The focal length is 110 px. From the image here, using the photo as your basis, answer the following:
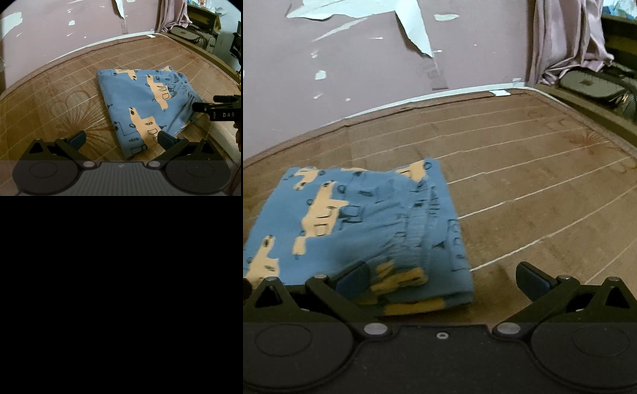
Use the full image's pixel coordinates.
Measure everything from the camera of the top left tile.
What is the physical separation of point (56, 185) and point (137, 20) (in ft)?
2.381

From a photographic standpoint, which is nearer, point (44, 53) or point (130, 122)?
point (130, 122)

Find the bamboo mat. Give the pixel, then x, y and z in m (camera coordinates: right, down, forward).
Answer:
(60,93), at (-0.149, -0.023, 0.235)

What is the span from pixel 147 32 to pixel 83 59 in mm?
522

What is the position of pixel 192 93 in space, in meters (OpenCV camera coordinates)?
(0.150, -0.021, 0.204)

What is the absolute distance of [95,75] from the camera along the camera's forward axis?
282 mm

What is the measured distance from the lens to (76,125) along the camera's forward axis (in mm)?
186

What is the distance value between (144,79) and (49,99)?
0.730 feet

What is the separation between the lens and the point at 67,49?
38.4 cm

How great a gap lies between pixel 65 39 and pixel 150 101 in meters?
0.415

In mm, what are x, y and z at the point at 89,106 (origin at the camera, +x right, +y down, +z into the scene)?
(-66, 6, 216)

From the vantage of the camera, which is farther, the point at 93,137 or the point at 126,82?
the point at 126,82

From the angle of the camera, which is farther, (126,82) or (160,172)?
(126,82)

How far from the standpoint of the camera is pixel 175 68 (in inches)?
13.17

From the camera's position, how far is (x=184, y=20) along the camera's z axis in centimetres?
54.3

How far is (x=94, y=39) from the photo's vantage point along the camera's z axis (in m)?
0.441

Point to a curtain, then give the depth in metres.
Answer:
[172,15], 0.529 metres

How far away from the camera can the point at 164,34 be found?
0.610 metres

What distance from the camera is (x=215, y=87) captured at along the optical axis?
287 mm
